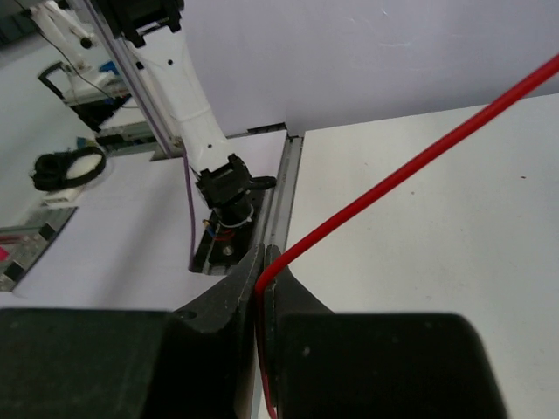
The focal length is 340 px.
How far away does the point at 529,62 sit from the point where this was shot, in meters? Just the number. 0.665
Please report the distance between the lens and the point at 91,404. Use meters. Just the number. 0.029
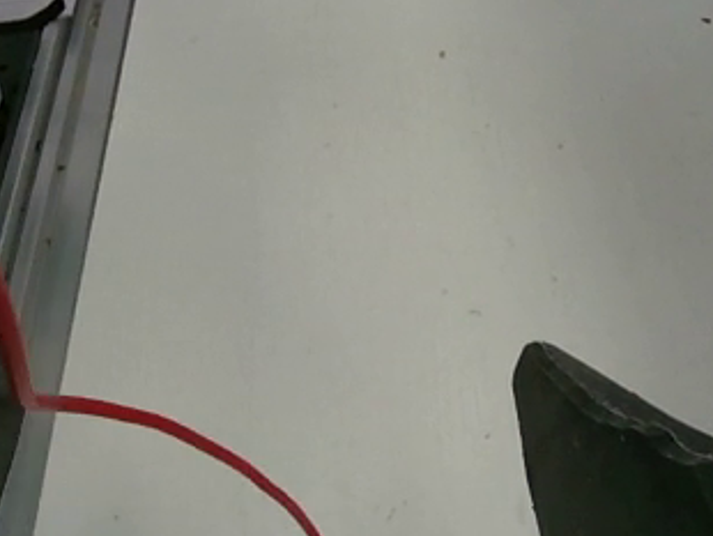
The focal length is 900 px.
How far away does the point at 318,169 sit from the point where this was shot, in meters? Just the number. 0.514
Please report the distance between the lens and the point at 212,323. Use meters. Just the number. 0.452
